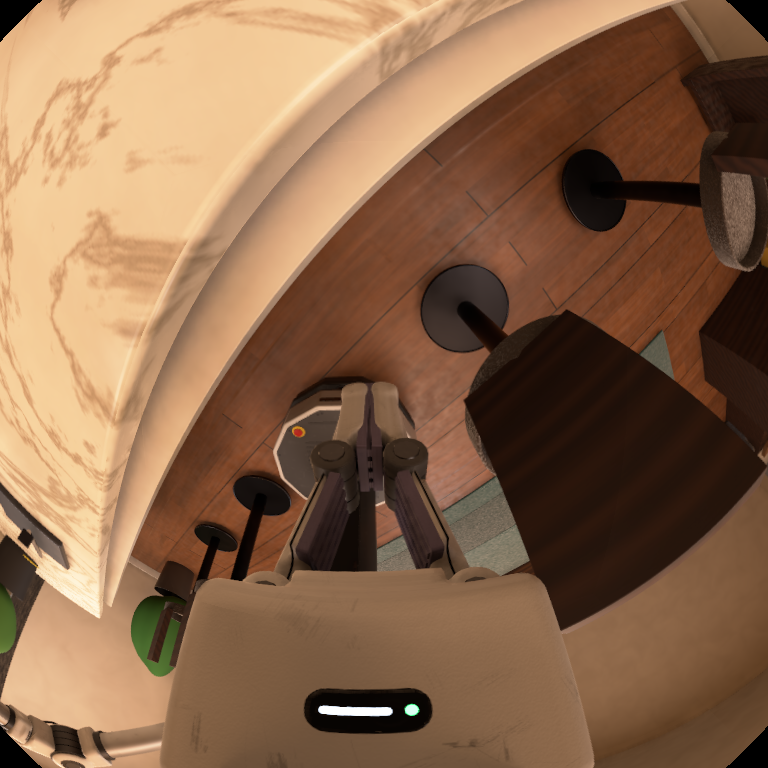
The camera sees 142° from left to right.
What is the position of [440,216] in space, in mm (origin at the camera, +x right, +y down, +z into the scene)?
(194, -575, 947)

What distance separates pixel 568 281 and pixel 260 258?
1233 millimetres

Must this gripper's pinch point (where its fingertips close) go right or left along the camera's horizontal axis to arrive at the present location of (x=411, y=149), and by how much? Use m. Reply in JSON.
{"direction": "right", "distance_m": 0.027}

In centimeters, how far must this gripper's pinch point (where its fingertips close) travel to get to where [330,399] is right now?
92.3

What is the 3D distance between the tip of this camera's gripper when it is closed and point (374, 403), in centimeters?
1.3

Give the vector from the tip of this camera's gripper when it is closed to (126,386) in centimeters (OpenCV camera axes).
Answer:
(-16.6, -1.5, 2.2)

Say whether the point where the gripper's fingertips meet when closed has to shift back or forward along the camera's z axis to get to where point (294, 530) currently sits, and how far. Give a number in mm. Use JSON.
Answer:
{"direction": "back", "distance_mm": 55}

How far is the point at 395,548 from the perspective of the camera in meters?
1.864

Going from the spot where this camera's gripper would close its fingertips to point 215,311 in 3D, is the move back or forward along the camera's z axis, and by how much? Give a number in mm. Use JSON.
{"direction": "forward", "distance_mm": 109}

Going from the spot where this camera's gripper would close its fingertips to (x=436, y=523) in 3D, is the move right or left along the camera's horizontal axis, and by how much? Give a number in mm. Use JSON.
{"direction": "right", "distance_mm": 20}

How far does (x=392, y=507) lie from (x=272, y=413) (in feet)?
4.307

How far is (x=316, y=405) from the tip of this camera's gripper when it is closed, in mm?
906

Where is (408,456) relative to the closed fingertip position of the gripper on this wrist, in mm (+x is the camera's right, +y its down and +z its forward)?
(14, 6, -39)

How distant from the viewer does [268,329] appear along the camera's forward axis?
1.126m

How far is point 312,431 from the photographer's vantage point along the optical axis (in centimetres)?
105.5

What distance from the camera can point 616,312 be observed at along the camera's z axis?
3.681 feet

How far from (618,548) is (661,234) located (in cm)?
158.5

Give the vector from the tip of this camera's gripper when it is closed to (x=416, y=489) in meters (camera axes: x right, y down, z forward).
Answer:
(0.015, 0.014, -0.049)

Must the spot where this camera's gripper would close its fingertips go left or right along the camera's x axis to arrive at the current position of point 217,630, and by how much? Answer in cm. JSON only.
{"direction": "left", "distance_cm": 2.3}

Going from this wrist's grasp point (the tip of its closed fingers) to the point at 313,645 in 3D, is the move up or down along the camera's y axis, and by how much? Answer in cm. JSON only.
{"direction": "down", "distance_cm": 2.6}
